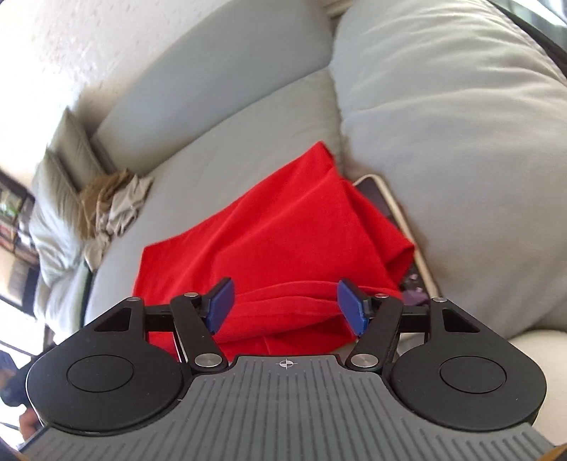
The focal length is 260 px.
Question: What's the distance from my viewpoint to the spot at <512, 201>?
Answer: 13.8 cm

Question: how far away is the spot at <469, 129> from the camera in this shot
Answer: 17.7 cm

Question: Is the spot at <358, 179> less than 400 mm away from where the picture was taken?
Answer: yes

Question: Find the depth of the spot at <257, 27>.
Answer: 46.1 cm

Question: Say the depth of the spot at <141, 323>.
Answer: 6.9 cm

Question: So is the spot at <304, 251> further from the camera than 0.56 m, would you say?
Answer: no

